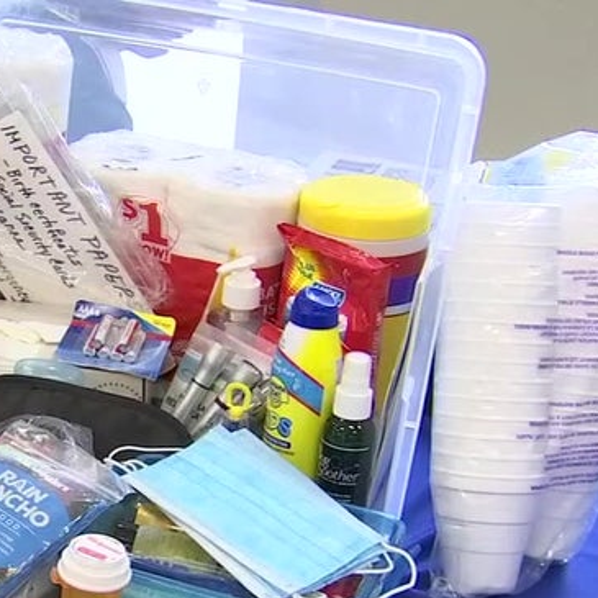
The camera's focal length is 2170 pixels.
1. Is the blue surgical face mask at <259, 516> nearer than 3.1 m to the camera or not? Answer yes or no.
Yes.
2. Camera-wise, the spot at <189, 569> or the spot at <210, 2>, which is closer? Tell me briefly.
The spot at <189, 569>, it seems.
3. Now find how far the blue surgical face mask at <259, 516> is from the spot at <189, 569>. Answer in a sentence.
The distance is about 0.06 m.
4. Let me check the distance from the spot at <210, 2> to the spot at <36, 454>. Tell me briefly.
Estimated: 0.42 m.
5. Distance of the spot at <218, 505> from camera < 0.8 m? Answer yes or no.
No.
